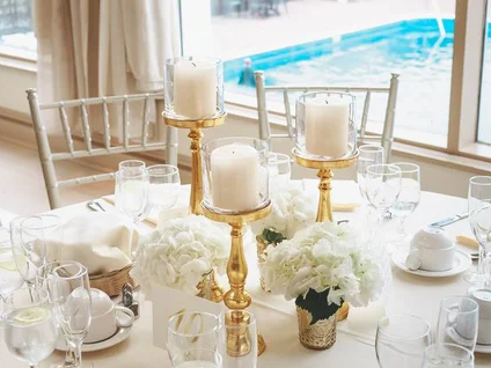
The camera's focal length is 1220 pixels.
**Question:** what is distance between the white hydrangea bouquet at 181,254 and the white flower arrangement at 325,266
**Answer:** Around 22 cm.

